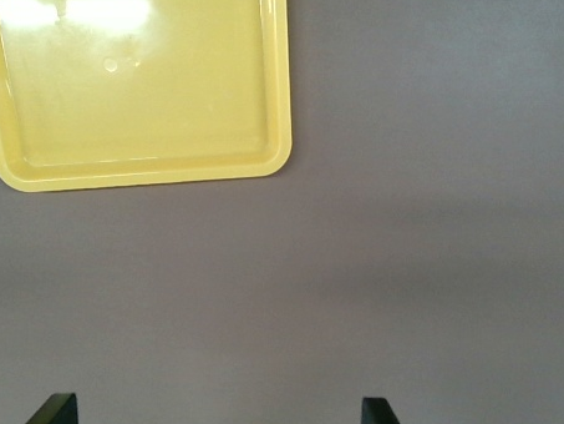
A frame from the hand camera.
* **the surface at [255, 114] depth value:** 0.564 meters
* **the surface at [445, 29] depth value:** 0.560 meters
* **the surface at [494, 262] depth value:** 0.638 meters
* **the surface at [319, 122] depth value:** 0.571 meters
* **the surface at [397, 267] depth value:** 0.626 meters
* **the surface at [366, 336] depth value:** 0.647 meters
